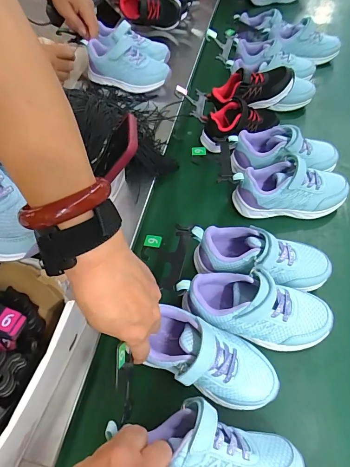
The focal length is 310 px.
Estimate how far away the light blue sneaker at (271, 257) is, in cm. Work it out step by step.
Edge pixels: (197, 246), (332, 271)
True size across the view ≈ 18.3 cm
Size in the image = √((332 - 197)² + (271 - 246)²) = 137 px
Distance from the camera = focal length · true size / size in the image = 310 · 18.3 / 137 = 41.4 cm
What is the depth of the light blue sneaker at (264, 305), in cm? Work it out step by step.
Edge pixels: (181, 280), (321, 341)
True size across the view ≈ 18.6 cm
Size in the image = √((321 - 181)² + (341 - 280)²) = 153 px
Distance from the camera = focal length · true size / size in the image = 310 · 18.6 / 153 = 37.7 cm
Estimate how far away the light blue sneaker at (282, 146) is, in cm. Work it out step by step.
Edge pixels: (231, 153), (338, 152)
True size across the view ≈ 17.9 cm
Size in the image = √((338 - 231)² + (153 - 152)²) = 107 px
Distance from the camera = focal length · true size / size in the image = 310 · 17.9 / 107 = 51.9 cm
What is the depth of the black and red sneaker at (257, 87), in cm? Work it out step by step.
Edge pixels: (211, 90), (292, 86)
True size across the view ≈ 15.0 cm
Size in the image = √((292 - 211)² + (90 - 86)²) = 81 px
Distance from the camera = focal length · true size / size in the image = 310 · 15.0 / 81 = 57.4 cm
